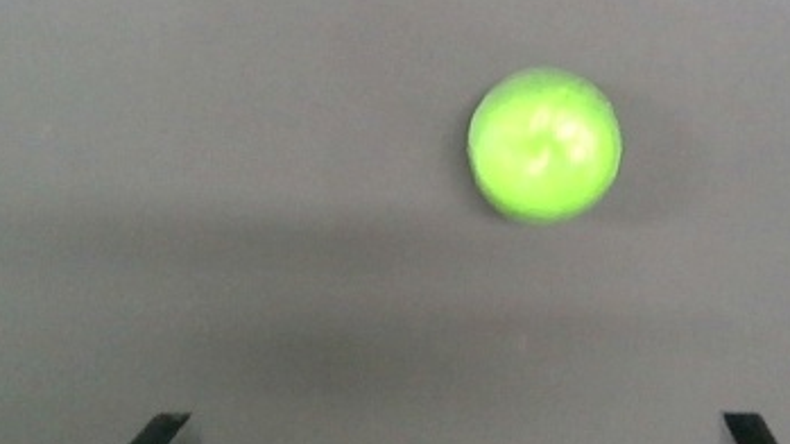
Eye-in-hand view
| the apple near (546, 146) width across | 7.2 cm |
